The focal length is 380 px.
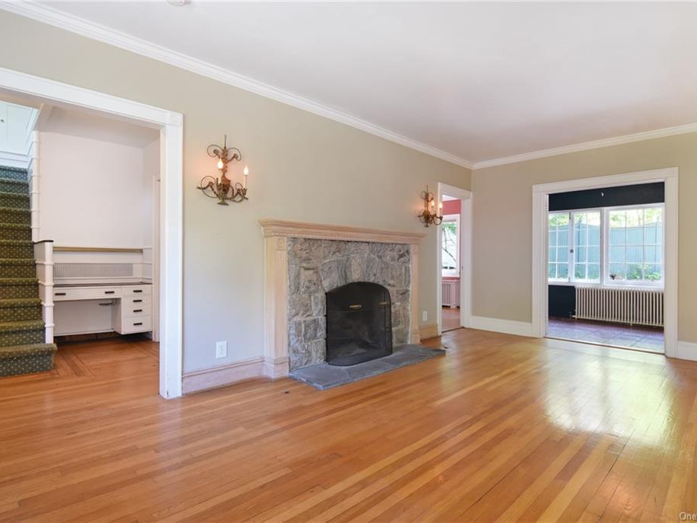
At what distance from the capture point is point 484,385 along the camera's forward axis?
3218mm

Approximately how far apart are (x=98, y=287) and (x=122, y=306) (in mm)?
351

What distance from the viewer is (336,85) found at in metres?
3.31

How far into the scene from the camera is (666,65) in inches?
114

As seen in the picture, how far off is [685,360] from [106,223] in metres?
7.25

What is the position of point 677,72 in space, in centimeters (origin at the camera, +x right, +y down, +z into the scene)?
(262, -150, 300)

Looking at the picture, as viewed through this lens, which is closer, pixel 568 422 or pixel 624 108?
pixel 568 422

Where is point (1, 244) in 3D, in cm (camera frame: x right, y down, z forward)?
(-376, -19, 406)

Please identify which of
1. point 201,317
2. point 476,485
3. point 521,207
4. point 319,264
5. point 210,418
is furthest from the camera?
point 521,207

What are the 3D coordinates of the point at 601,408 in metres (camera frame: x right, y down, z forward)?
(1.85, 1.07, 2.75)

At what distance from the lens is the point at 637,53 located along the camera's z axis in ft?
8.93

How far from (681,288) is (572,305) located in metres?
2.94

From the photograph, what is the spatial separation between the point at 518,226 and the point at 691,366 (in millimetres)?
2497

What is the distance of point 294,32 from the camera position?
2.54 metres

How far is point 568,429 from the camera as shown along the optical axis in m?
2.38

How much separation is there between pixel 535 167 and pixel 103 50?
5.14 metres

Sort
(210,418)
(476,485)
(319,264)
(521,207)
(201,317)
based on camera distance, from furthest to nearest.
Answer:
1. (521,207)
2. (319,264)
3. (201,317)
4. (210,418)
5. (476,485)

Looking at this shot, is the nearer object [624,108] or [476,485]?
[476,485]

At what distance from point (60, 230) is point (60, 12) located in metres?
3.30

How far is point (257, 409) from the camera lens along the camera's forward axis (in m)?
2.63

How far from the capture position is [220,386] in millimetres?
3065

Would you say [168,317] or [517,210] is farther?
[517,210]

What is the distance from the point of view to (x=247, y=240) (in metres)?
3.26
